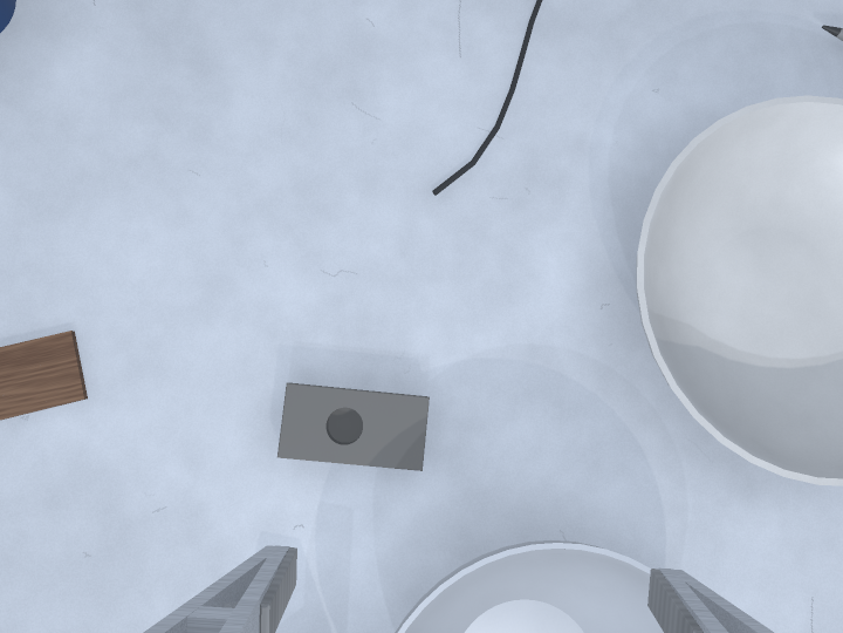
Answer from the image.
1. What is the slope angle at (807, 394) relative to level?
Approx. 28 deg
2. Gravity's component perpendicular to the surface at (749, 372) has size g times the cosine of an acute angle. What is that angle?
Approx. 2 deg
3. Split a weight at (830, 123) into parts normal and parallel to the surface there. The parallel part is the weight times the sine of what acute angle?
Approx. 61 deg
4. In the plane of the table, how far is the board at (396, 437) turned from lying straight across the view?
Approx. 6 deg
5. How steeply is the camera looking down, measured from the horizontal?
Approx. 82 deg
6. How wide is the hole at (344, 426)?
Approx. 16 mm
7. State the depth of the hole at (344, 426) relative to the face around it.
Approx. 10 mm
